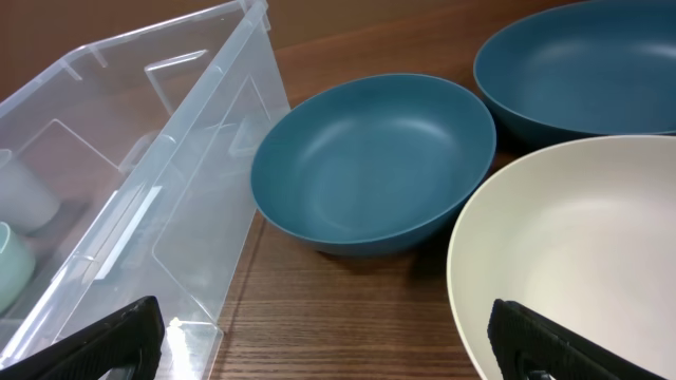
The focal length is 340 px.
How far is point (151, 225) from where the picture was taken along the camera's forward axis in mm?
192

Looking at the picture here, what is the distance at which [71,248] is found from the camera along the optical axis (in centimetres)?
37.5

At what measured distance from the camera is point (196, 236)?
0.239 meters

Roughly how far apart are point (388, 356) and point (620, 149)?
0.198 m

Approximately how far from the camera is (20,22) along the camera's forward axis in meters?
0.600

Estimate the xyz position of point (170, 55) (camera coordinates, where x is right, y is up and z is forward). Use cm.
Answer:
(-19.6, 15.9, 40.7)

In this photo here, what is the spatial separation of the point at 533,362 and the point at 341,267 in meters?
0.191

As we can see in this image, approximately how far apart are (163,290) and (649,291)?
0.283 metres

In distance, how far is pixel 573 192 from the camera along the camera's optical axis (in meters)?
0.234

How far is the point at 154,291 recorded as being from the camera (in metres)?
0.198

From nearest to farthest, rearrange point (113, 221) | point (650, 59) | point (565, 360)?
point (565, 360), point (113, 221), point (650, 59)

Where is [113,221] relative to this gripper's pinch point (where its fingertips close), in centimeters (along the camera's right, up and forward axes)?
(-11.1, 1.9, 7.6)

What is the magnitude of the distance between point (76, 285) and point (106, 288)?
0.015 m

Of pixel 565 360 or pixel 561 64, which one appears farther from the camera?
pixel 561 64

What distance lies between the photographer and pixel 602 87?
1.036 ft

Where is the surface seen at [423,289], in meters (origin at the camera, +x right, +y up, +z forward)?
(0.060, -0.069, 0.234)

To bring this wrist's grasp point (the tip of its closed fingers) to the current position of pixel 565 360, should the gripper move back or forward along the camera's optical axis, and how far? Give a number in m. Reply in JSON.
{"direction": "back", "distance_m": 0.028}

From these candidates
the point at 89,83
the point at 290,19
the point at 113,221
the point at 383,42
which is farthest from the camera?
the point at 290,19

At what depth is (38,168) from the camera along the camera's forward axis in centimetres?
39.4

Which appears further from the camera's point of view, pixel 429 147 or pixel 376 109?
pixel 376 109

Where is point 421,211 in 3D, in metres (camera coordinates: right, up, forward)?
(0.071, -0.019, 0.278)

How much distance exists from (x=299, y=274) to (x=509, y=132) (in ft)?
0.696

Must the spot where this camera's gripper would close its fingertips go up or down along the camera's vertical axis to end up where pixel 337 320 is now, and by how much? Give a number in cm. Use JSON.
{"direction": "down", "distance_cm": 5.6}

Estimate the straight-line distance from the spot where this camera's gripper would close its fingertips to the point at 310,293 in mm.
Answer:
168

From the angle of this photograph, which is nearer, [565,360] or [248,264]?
[565,360]

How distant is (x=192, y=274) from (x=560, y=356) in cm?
22.0

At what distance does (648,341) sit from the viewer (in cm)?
17.9
